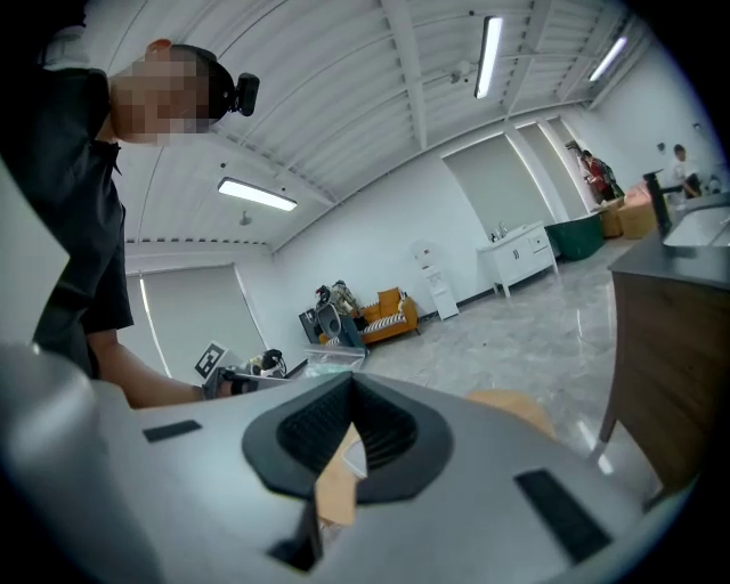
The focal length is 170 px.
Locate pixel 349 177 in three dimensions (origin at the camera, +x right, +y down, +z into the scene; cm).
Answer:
(-10.7, -199.6, 269.3)

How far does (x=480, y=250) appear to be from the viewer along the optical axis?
2.279m

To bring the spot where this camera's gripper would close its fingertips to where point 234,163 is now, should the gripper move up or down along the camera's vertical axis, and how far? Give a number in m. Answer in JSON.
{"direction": "up", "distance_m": 1.484}

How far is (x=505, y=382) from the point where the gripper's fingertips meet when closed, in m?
1.381

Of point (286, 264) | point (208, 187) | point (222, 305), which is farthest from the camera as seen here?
point (286, 264)

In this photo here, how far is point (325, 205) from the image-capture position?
310.7 cm

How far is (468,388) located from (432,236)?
2330mm

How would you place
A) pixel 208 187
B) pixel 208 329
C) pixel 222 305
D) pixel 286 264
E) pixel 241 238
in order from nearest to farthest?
pixel 208 187 < pixel 208 329 < pixel 222 305 < pixel 241 238 < pixel 286 264

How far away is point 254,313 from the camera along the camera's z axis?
3058 millimetres

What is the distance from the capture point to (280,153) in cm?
162.9

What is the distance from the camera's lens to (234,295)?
2873mm

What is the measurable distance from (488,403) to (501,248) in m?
2.318

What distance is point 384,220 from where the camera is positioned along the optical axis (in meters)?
2.887

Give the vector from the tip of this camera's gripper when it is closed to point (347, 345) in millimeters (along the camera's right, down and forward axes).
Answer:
(-119, 744, 2375)

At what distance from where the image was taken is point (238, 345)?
8.654 feet

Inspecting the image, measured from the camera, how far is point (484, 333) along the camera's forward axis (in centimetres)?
155.1

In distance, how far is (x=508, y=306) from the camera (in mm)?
1740

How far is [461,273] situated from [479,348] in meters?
1.558

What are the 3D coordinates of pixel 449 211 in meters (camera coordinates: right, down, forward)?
(1.545, -1.310, 2.472)

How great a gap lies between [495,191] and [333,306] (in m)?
3.284

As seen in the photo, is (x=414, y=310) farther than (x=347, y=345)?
Yes

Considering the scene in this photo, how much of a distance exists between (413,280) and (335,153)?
2313 mm

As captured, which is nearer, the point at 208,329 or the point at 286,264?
the point at 208,329

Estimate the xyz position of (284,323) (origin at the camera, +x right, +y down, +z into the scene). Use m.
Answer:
(-1.532, 0.692, 3.525)

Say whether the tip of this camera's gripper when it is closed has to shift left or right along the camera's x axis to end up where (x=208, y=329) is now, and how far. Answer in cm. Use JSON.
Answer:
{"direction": "left", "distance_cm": 239.3}

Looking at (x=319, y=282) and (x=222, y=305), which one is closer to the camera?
(x=222, y=305)

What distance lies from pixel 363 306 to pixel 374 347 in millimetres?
839
